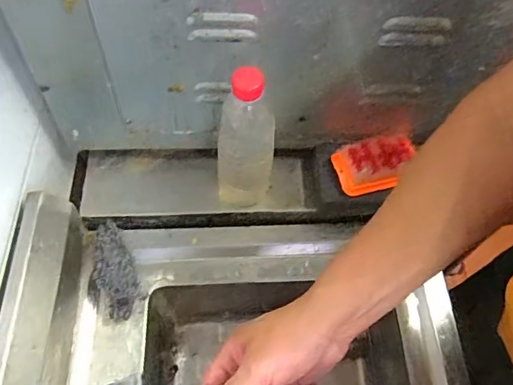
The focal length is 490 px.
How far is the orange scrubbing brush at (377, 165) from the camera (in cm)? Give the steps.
Opposite edges: (333, 168), (415, 148)
Physical size parallel to the image plane ≈ 10.9 cm
Apparent size = √((415 - 333)² + (168 - 148)²) = 84 px
Depth = focal length · physical size / apparent size = 490 · 10.9 / 84 = 63.6 cm
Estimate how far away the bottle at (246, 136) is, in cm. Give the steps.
Opposite edges: (246, 66), (246, 207)
Physical size parallel to the image plane ≈ 16.8 cm
Apparent size = 207 - 66 = 141 px
Depth = focal length · physical size / apparent size = 490 · 16.8 / 141 = 58.4 cm
